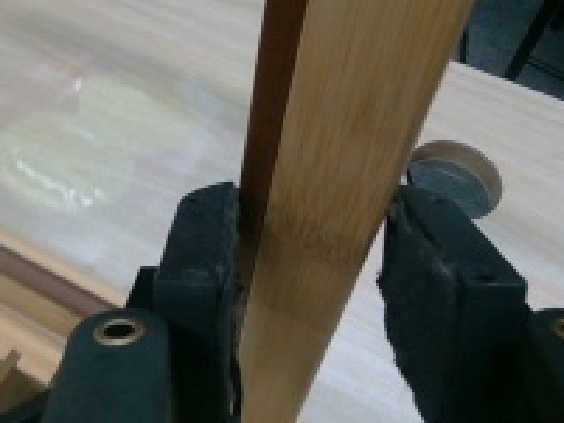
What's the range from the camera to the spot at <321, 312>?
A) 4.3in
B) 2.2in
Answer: A
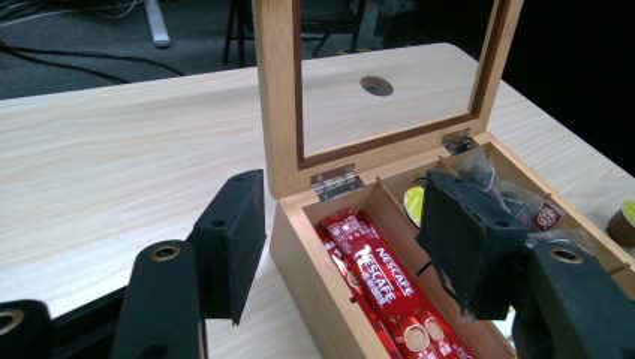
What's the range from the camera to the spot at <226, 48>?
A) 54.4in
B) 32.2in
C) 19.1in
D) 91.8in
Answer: A
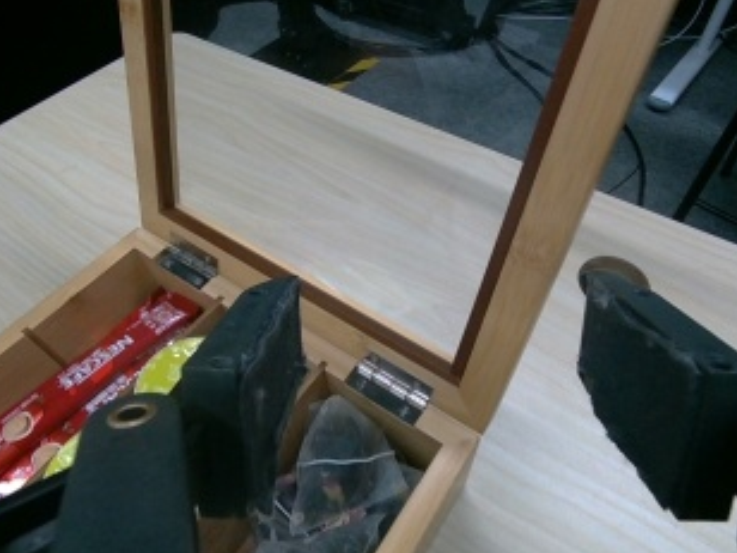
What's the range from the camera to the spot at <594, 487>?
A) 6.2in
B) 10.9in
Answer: B
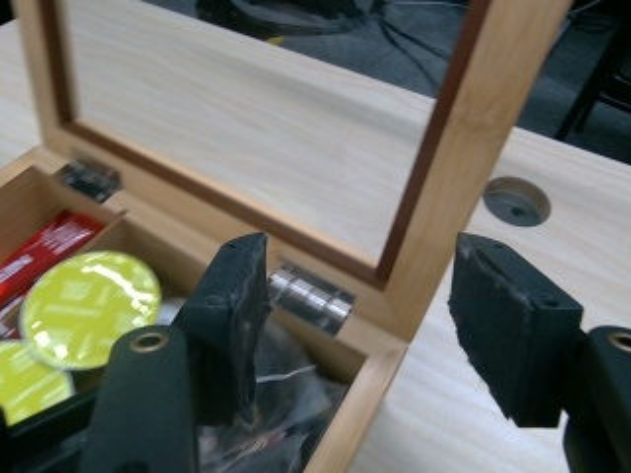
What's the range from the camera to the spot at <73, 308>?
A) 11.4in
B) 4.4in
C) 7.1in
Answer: C
